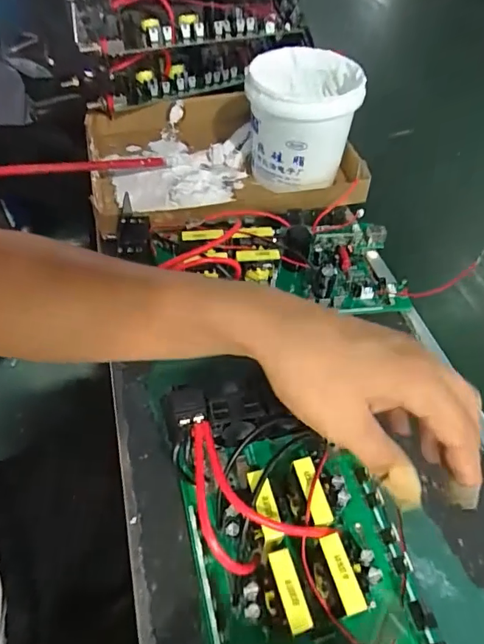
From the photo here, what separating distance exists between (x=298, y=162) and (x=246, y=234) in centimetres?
12.6

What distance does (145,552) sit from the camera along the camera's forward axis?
308 mm

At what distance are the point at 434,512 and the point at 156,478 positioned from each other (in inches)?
7.85

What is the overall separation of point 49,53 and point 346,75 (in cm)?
220.3

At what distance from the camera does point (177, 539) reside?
1.011ft

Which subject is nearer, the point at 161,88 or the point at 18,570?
the point at 18,570

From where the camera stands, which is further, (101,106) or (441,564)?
(101,106)

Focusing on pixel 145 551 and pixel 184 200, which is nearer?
pixel 145 551

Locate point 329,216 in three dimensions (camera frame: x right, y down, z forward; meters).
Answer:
(0.095, -0.116, 0.499)

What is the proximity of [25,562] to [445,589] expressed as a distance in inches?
18.42

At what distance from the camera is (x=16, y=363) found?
126.2 centimetres

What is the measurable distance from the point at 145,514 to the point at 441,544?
0.20m

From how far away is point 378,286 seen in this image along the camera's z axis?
450 millimetres

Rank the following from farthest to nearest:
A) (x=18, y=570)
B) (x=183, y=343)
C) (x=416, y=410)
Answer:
(x=18, y=570)
(x=183, y=343)
(x=416, y=410)

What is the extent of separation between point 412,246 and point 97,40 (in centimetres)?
152.5

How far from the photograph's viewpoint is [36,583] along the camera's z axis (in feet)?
1.69

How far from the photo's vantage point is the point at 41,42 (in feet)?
7.03

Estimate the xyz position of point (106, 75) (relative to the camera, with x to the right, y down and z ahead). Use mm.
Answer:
(-170, -310, 573)

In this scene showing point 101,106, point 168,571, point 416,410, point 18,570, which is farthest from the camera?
point 101,106

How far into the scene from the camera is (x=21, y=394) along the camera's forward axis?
121.5 centimetres

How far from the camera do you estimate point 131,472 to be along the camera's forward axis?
13.47 inches

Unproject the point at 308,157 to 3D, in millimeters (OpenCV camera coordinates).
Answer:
(73, -180, 499)

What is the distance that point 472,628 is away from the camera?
279 mm
